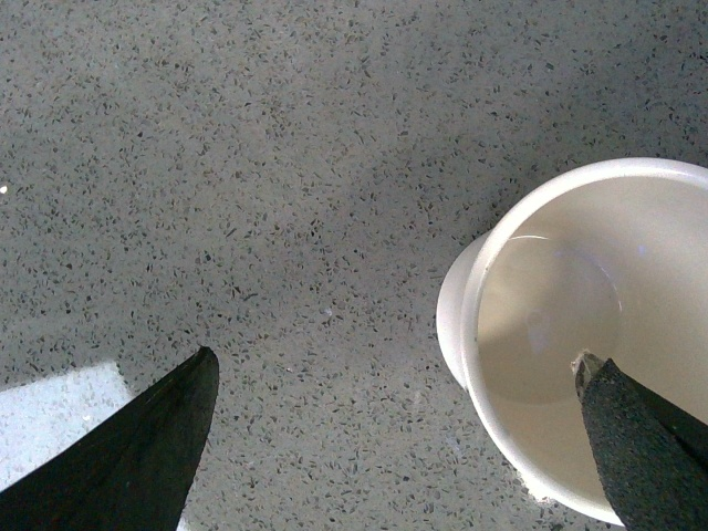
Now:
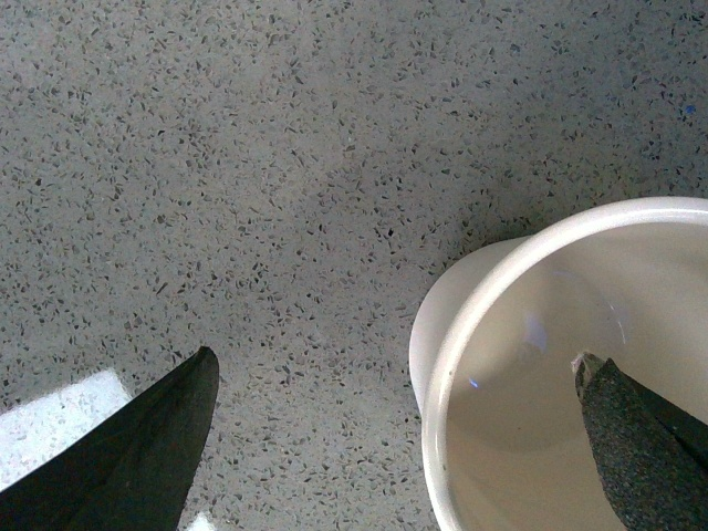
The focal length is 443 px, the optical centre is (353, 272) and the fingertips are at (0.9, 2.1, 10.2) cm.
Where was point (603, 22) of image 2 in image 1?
[625, 53]
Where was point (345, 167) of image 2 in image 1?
[398, 148]
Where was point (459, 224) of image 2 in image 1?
[489, 205]
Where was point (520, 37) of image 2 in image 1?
[555, 57]
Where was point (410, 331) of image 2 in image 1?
[439, 291]
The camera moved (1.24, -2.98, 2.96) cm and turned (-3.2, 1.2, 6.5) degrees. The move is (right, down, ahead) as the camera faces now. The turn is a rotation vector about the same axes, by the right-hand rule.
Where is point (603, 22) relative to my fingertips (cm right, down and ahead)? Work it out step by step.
In image 1: (625, 53)
Lens distortion: small
With the camera's turn undone = (625, 53) rotated by (3.2, -1.2, -6.5) degrees = (592, -6)
Parallax in y = -6 - 22 = -28 px
Pixels from centre = -6 - 272 = -278 px
Depth = (focal length × move down - pixels from centre × move ahead) / parallax = (443 × (-2.98) - (-278) × 2.96) / (-28) = (-1320.14 - (-822.88)) / (-28) = -497.26 / (-28) = 17.8 cm
Right of the camera ≈ 10.2 cm
Down from the camera ≈ -10.2 cm
From the fingertips = (right, down, depth) - fingertips = (10.2, -10.2, 17.8) - (0.9, 2.1, 10.2) = (9.3, -12.3, 7.6) cm
Between the fingers? no
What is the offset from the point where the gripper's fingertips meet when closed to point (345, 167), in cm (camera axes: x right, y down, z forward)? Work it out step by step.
In image 1: (398, 148)
Lens distortion: small
With the camera's turn undone = (398, 148) rotated by (3.2, -1.2, -6.5) degrees = (373, 117)
Parallax in y = 117 - 167 = -50 px
Pixels from centre = 117 - 272 = -155 px
Depth = (focal length × move down - pixels from centre × move ahead) / parallax = (443 × (-2.98) - (-155) × 2.96) / (-50) = (-1320.14 - (-458.8)) / (-50) = -861.34 / (-50) = 17.2 cm
Right of the camera = (x - centre x) × depth / focal length = (345 - 353) × 17.2 / 443 = -0.3 cm
Down from the camera = (y - centre y) × depth / focal length = (167 - 272) × 17.2 / 443 = -4.1 cm
From the fingertips = (right, down, depth) - fingertips = (-0.3, -4.1, 17.2) - (0.9, 2.1, 10.2) = (-1.2, -6.2, 7.0) cm
Between the fingers? no
